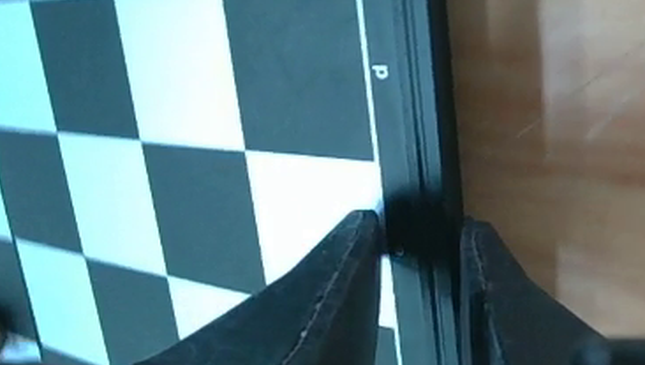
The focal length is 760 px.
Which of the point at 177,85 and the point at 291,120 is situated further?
the point at 177,85

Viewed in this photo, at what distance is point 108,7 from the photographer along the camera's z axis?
8.18 inches

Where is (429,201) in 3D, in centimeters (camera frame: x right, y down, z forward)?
(2.2, 0.4, 15.5)

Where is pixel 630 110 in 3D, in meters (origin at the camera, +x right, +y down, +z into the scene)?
(0.056, -0.013, 0.131)

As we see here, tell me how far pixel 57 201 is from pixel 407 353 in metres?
0.13

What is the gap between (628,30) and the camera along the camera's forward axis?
12.7cm

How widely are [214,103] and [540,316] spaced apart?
0.399ft

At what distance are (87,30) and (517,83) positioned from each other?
12.6 centimetres

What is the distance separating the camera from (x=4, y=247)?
0.920ft

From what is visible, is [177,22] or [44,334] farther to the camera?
[44,334]

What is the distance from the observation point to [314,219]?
18.3cm

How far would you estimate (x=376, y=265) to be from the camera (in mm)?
144

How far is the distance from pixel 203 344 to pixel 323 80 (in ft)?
0.30

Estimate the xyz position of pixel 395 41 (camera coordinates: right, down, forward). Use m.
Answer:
(0.015, -0.028, 0.151)

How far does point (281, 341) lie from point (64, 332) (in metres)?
0.20

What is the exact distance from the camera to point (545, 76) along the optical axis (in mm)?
140

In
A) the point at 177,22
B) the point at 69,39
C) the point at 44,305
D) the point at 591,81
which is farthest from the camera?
the point at 44,305

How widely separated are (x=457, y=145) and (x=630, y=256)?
0.04m

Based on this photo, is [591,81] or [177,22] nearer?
[591,81]

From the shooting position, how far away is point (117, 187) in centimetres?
22.9

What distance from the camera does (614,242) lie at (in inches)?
5.56

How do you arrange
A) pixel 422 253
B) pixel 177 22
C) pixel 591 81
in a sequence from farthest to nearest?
pixel 177 22, pixel 422 253, pixel 591 81

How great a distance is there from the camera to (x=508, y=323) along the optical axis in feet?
0.29
